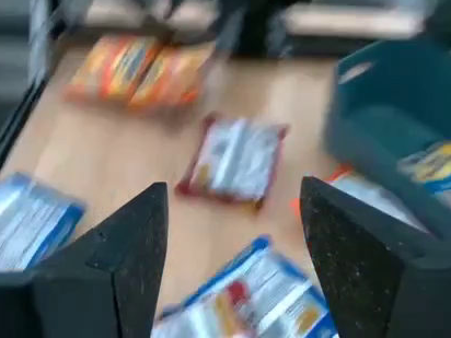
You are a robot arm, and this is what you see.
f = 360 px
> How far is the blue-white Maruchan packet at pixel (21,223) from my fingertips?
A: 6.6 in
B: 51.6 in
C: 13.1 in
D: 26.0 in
C
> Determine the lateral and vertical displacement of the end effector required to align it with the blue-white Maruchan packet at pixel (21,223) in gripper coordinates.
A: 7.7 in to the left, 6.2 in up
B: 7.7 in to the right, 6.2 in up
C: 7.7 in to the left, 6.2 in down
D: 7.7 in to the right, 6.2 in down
C
